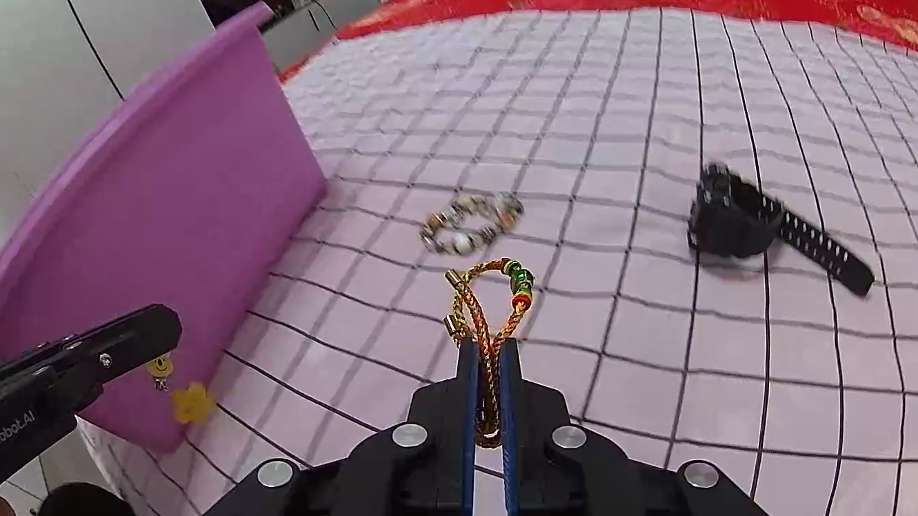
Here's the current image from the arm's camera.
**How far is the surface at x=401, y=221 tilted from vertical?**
~90 degrees

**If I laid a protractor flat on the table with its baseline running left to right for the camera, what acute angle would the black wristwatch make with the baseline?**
~23 degrees

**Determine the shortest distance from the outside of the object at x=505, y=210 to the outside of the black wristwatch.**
~12 cm

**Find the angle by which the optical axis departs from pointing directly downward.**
~44 degrees

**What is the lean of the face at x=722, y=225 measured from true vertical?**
~15 degrees

